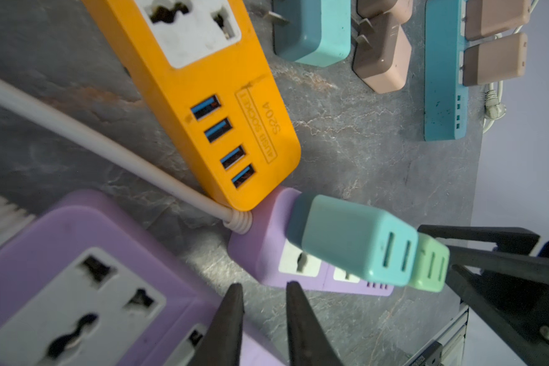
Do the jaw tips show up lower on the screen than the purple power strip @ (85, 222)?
Yes.
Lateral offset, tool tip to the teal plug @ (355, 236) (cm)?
From here, 3.7 centimetres to the right.
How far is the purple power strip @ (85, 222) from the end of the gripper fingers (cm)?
7.1 centimetres, roughly.
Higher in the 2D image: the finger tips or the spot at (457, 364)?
The finger tips are higher in the 2D image.
